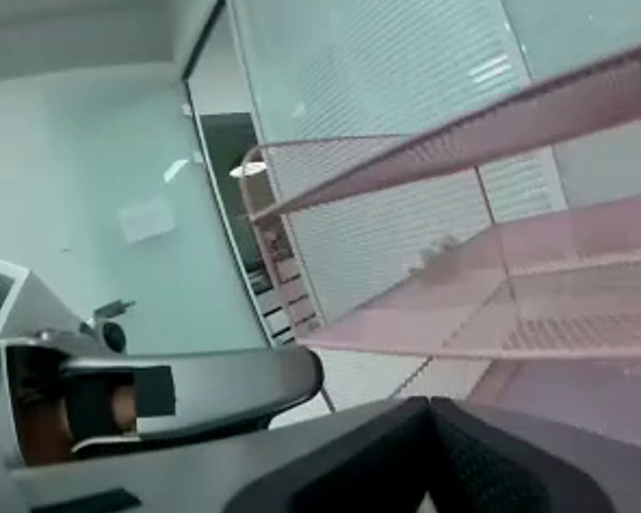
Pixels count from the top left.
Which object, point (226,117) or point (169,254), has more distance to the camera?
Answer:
point (226,117)
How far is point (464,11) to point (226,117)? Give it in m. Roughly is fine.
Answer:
2.4 m
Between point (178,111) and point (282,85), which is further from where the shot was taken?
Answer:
point (178,111)
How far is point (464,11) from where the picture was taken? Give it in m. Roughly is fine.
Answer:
0.6 m
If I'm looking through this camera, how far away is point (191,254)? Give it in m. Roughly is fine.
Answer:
2.1 m
